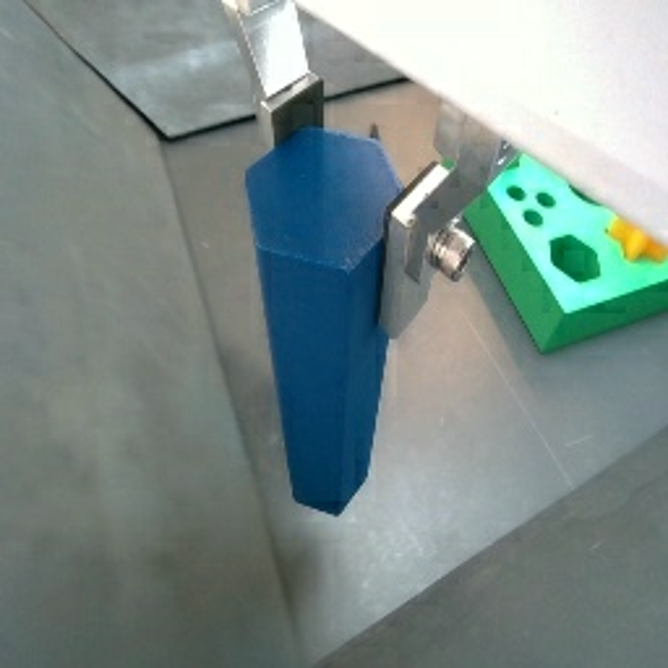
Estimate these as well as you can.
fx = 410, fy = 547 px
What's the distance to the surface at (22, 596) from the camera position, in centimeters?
The camera is 18.6 cm from the surface at (22, 596).
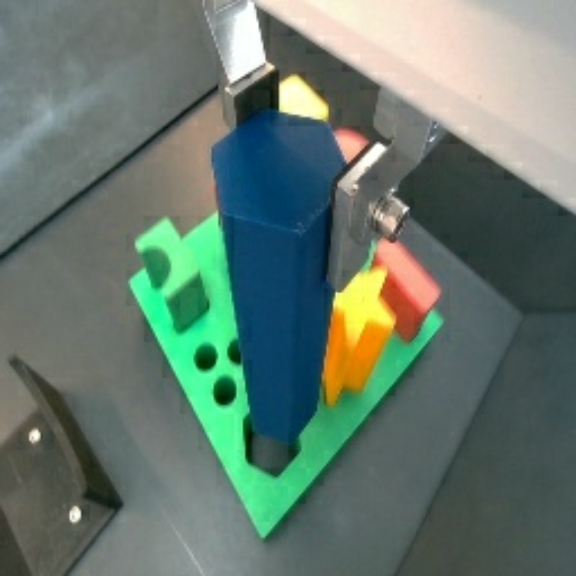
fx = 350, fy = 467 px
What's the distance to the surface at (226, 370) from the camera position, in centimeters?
The camera is 32.7 cm from the surface at (226, 370).
